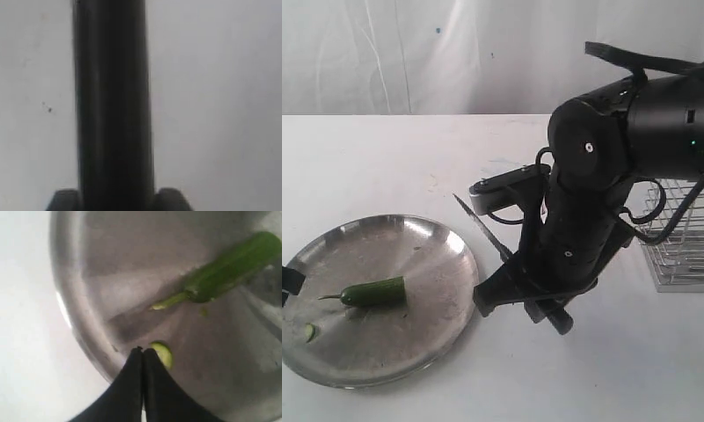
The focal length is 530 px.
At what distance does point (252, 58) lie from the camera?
0.618 feet

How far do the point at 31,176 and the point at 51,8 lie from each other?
6.2 cm

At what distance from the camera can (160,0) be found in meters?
0.18

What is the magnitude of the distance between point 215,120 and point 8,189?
80 mm

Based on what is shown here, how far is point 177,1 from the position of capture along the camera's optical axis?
0.603ft

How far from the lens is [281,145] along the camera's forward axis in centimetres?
19.4

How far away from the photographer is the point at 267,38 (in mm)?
187

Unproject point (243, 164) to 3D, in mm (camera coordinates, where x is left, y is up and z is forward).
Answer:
(-37, -22, 196)

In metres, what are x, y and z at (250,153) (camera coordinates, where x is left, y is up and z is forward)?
(-0.039, -0.017, 0.195)

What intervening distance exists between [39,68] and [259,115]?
8.0 centimetres

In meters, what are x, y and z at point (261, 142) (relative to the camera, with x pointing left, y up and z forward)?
(-0.043, -0.013, 0.194)

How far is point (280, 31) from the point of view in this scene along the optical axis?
187mm

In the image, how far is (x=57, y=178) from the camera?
0.642 ft

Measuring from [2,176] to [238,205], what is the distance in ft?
0.29

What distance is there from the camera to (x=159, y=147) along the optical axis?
0.19 meters

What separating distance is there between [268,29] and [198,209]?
69mm

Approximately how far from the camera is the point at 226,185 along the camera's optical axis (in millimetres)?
197

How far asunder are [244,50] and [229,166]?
4.2cm
